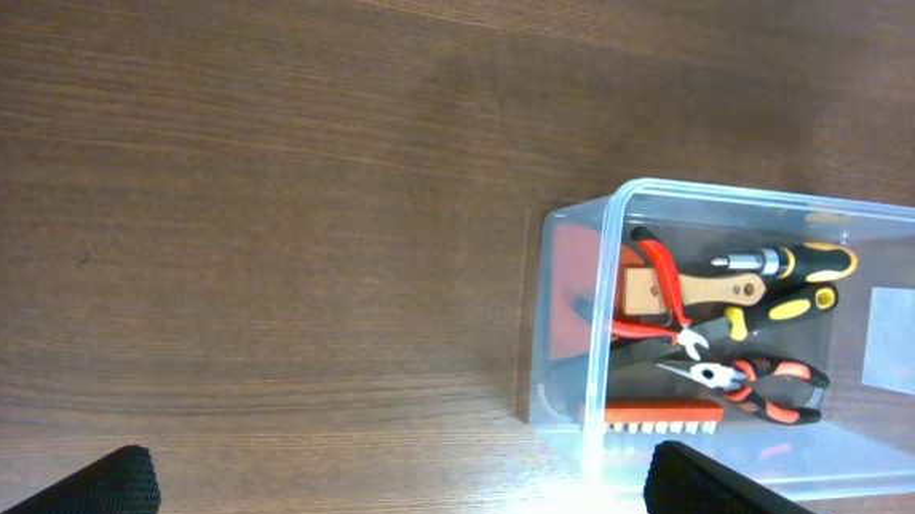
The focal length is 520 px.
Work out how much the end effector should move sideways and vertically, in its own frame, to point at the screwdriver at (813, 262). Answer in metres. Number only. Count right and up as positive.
[0.320, -0.086]
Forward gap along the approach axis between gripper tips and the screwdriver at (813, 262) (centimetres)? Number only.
30.0
